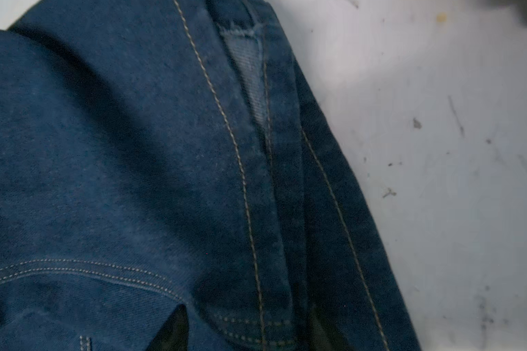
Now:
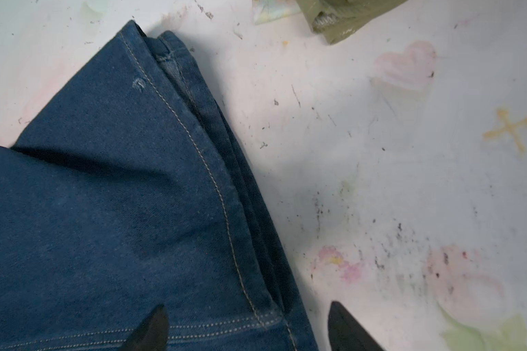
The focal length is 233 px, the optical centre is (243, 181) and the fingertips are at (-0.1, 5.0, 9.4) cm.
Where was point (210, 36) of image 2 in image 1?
[301, 1]
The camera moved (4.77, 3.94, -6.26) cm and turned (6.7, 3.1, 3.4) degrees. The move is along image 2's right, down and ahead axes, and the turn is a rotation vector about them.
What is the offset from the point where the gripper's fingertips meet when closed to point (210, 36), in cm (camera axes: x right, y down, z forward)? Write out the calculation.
Same point in image 1: (301, 1)
Lens distortion: small
With the camera's turn undone = (301, 1) rotated by (-6.7, -3.1, -3.4) degrees = (275, 40)
Disparity in x = 275 - 210 = 65 px
Pixels from centre = 275 - 243 = 32 px
Depth = (focal length · move right - pixels from centre · move ahead) / disparity = (233 · 4.77 - 32 · (-6.26)) / 65 = (1111.41 - (-200.32)) / 65 = 1311.73 / 65 = 20.2 cm
Right of the camera ≈ -2.9 cm
Down from the camera ≈ -11.8 cm
From the fingertips = (right, down, depth) - fingertips = (-2.9, -11.8, 20.2) - (-0.1, 5.0, 9.4) = (-2.8, -16.8, 10.8) cm
Would the fingertips close on that exact spot? no
